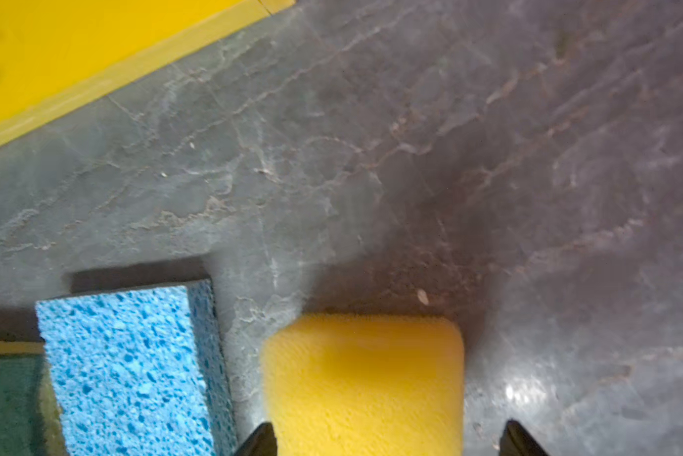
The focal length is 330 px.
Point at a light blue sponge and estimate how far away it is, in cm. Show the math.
Position in the image: (133, 345)
Endpoints: (64, 434), (230, 405)
Size in the image = √((230 - 64)² + (434 - 405)²) = 169 px
True size ≈ 7.6 cm
Depth = focal length × true size / size in the image = 330 × 7.6 / 169 = 14.8 cm
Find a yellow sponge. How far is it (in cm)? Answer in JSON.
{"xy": [364, 380], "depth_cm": 10.2}
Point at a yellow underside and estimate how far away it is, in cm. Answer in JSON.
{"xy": [30, 38], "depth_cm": 13.3}
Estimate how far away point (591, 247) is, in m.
0.123
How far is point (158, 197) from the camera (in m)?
0.146
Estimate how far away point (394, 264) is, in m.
0.134
